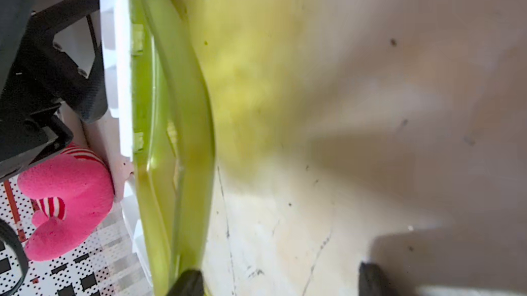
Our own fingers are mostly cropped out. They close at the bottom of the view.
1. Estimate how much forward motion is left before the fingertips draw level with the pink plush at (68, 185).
The fingertips would draw level with the pink plush at (68, 185) after a forward move of 7.6in.
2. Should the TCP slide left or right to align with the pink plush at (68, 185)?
In this image, the pink plush at (68, 185) sits on the gripper's left.
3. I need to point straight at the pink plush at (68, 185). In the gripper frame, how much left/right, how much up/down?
The sideways and vertical offset from the gripper's axis to the pink plush at (68, 185) is 7.8in to the left and 4.9in down.
